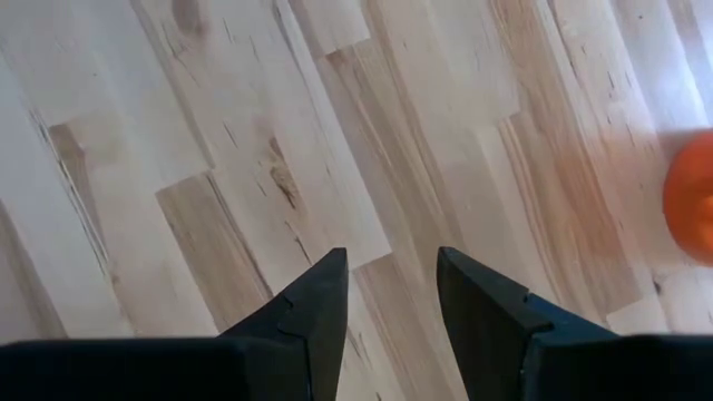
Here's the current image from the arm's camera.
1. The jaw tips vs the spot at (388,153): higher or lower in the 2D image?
The jaw tips are lower in the 2D image.
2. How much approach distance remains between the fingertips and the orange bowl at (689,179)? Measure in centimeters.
About 15 centimeters, forward only.
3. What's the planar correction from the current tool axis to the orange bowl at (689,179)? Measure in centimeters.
The gripper should go 22 centimeters right and 2 centimeters down.
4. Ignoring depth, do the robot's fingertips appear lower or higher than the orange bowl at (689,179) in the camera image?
The robot's fingertips are lower in the camera image.
